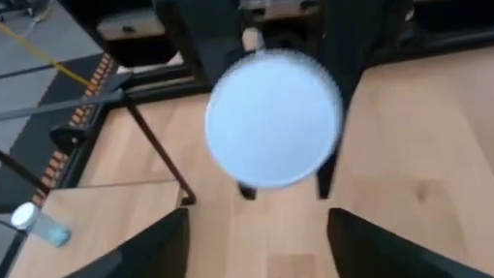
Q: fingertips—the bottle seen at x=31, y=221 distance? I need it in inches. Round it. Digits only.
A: 12
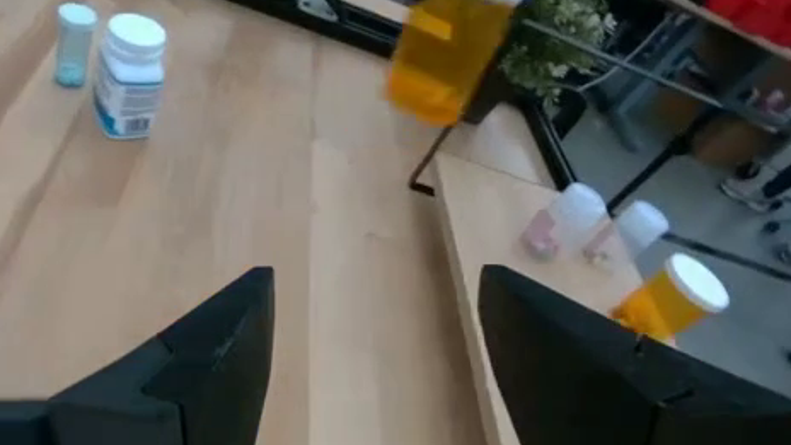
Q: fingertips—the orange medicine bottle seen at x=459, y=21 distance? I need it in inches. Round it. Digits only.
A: 6
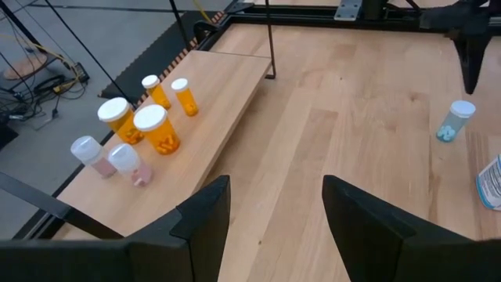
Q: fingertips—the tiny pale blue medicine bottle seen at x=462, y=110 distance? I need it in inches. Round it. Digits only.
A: 14
